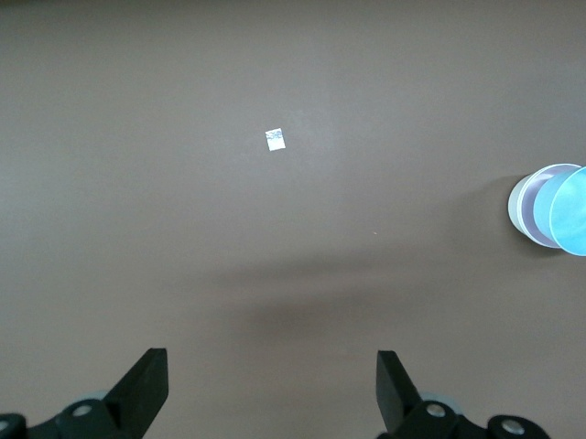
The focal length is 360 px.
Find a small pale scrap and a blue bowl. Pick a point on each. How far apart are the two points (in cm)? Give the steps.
Small pale scrap: at (276, 141), depth ≈ 53.6 cm
Blue bowl: at (570, 198), depth ≈ 42.9 cm
Gap in the image plane ≈ 37.7 cm
Depth gap = 53.6 - 42.9 = 10.7 cm
Straight-line distance = sqrt(gap in the image plane^2 + depth gap^2) = sqrt(37.7^2 + 10.7^2) = 39.2 cm
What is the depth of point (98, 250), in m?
0.56
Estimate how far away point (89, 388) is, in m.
0.58
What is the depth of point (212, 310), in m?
0.56
